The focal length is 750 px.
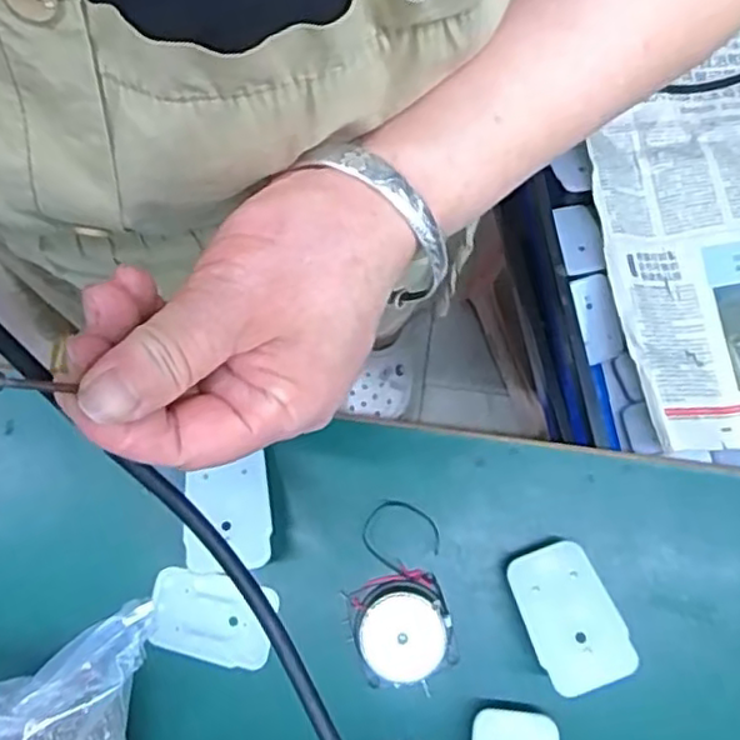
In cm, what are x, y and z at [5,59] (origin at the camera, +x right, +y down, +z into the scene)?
(-9.8, -8.4, 20.3)

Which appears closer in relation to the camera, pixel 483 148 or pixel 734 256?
pixel 483 148

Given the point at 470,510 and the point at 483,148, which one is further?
the point at 470,510

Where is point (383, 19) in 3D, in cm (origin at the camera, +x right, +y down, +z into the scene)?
(0.3, -8.9, 19.1)

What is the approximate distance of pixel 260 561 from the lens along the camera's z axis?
0.39m

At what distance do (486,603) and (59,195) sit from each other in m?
0.30

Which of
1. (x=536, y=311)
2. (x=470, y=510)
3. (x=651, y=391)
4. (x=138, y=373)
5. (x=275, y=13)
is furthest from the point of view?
(x=536, y=311)

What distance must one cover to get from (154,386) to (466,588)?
26.6cm

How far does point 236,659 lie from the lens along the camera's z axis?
1.342ft

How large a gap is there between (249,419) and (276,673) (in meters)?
0.25

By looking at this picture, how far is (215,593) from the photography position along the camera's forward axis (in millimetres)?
421

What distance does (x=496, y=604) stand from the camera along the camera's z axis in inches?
16.22

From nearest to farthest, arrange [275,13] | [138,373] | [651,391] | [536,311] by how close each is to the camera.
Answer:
[275,13] < [138,373] < [651,391] < [536,311]

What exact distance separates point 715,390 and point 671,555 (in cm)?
21.9

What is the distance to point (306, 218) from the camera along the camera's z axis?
207 mm

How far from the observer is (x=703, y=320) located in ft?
1.95

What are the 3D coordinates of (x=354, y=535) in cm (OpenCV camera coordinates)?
(-0.9, 9.3, 42.0)

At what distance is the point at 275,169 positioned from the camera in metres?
0.23

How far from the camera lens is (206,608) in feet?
1.37

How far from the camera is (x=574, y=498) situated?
1.366 feet

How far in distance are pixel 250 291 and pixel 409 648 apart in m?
0.24

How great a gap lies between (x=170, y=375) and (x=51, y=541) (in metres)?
0.28

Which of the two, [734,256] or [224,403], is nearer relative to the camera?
[224,403]
